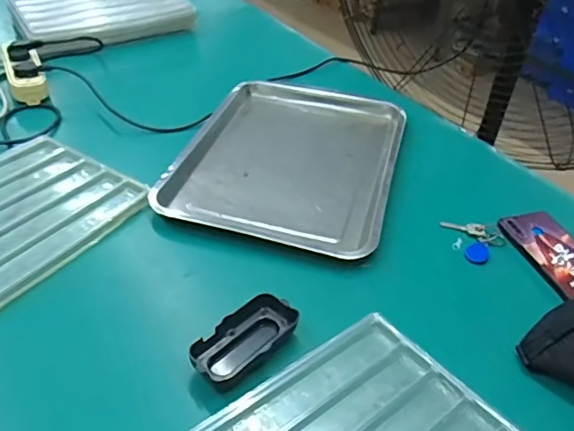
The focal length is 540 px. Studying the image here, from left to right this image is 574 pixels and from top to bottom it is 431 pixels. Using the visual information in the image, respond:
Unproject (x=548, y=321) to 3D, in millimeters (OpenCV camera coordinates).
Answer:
(259, 105, 533)

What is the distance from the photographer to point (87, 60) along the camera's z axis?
97.2 cm

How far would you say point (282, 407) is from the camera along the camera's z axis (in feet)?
1.559

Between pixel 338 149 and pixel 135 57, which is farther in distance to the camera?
pixel 135 57

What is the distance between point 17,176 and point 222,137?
0.284 meters

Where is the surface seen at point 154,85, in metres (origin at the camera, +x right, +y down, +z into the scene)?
(-0.252, -0.248, 1.026)

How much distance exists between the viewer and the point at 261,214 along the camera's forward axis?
27.17 inches

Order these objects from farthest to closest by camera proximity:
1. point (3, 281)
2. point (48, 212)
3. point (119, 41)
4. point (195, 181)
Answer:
1. point (119, 41)
2. point (195, 181)
3. point (48, 212)
4. point (3, 281)

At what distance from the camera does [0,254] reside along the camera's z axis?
23.26 inches

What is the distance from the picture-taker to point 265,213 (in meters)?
0.691

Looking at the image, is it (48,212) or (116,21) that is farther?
(116,21)

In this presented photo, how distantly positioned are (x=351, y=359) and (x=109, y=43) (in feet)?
2.581

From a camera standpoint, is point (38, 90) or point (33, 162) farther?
point (38, 90)

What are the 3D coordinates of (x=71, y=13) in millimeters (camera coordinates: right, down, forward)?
(-411, -384, 1025)

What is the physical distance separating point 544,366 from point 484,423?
0.084 metres

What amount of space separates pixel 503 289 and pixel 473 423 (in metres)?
0.192

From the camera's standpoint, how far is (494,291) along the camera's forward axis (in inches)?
24.14

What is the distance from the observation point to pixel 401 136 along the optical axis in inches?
31.31

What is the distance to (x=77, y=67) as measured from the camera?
0.961 m

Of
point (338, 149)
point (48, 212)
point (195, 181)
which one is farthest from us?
point (338, 149)

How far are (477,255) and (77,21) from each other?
833 millimetres

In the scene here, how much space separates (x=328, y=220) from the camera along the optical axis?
26.85 inches

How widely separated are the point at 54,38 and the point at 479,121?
2.501 ft
